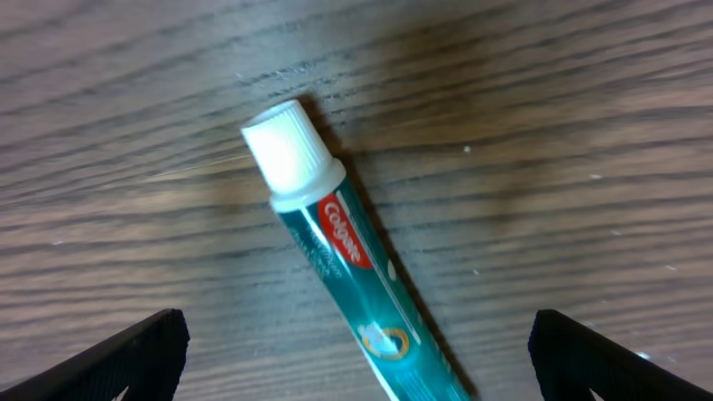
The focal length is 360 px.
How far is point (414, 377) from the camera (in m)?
0.12
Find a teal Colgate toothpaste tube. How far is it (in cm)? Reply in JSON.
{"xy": [357, 283], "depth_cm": 10.1}
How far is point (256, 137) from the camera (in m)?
0.09
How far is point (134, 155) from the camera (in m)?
0.11
